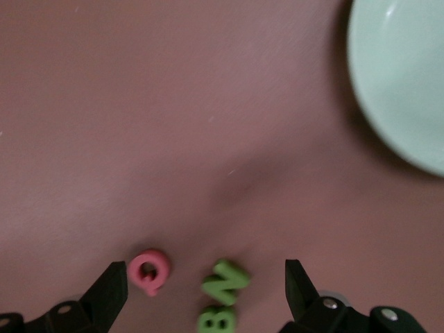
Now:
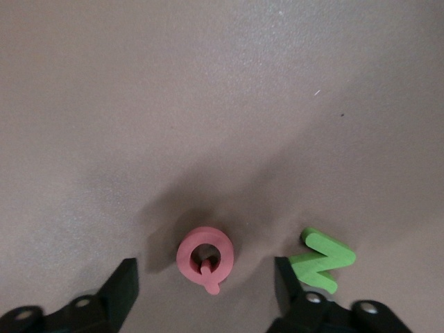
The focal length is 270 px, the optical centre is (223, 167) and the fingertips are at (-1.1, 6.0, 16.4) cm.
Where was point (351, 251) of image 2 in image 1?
[247, 277]
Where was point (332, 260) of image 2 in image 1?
[232, 283]
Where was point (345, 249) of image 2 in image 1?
[242, 276]
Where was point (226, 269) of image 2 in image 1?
[161, 280]
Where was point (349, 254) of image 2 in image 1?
[244, 279]
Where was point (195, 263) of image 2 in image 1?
[141, 273]
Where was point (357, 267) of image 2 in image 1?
[251, 289]
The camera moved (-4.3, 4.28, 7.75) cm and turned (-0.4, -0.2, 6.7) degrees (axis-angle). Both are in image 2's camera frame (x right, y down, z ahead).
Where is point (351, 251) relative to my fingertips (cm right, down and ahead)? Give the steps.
In image 1: (247, 277)
Lens distortion: small
Corrected for the turn = (247, 277) rotated by (0.4, 0.2, -6.7) degrees = (260, 271)
Parallax in x = 260 - 351 = -91 px
Pixels from centre = 260 - 223 = 37 px
Depth = (focal length * move right - pixels from centre * move ahead) / parallax = (270 * (-4.3) - 37 * 7.75) / (-91) = (-1161 - 286.75) / (-91) = -1447.75 / (-91) = 15.9 cm
Right of the camera = (x - centre x) * depth / focal length = (351 - 223) * 15.9 / 270 = 7.5 cm
Down from the camera = (y - centre y) * depth / focal length = (251 - 167) * 15.9 / 270 = 4.9 cm
From the fingertips = (right, down, depth) - fingertips = (7.5, 4.9, 15.9) - (-1.1, 6.0, 16.4) = (8.6, -1.1, -0.5) cm
Is that point where the fingertips would close? no
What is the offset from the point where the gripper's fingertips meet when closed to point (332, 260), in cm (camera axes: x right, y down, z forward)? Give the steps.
In image 1: (232, 283)
Lens distortion: small
Corrected for the turn = (232, 283) rotated by (0.4, 0.2, -6.7) degrees = (246, 279)
Parallax in x = 246 - 332 = -86 px
Pixels from centre = 246 - 223 = 23 px
Depth = (focal length * move right - pixels from centre * move ahead) / parallax = (270 * (-4.3) - 23 * 7.75) / (-86) = (-1161 - 178.25) / (-86) = -1339.25 / (-86) = 15.6 cm
Right of the camera = (x - centre x) * depth / focal length = (332 - 223) * 15.6 / 270 = 6.3 cm
Down from the camera = (y - centre y) * depth / focal length = (260 - 167) * 15.6 / 270 = 5.4 cm
From the fingertips = (right, down, depth) - fingertips = (6.3, 5.4, 15.6) - (-1.1, 6.0, 16.4) = (7.4, -0.6, -0.8) cm
Is that point where the fingertips would close? no
